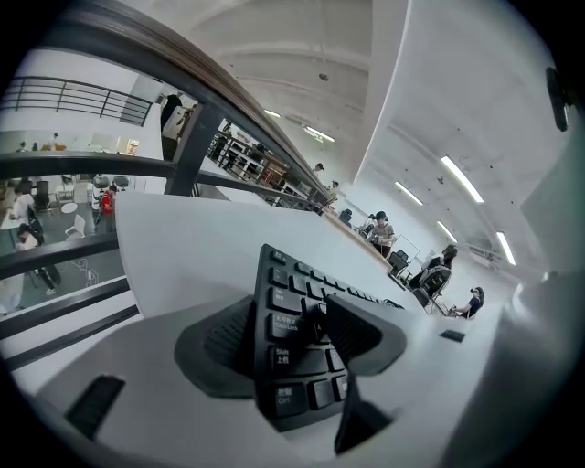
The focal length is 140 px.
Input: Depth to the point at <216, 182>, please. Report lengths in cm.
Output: about 35.4 cm
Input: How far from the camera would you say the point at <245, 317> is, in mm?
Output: about 78 mm
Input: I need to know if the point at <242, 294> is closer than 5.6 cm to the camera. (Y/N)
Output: N
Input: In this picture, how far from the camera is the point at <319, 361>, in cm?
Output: about 7.6 cm
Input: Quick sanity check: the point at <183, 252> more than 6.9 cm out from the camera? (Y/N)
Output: Y
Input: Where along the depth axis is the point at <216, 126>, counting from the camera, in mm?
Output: about 208 mm
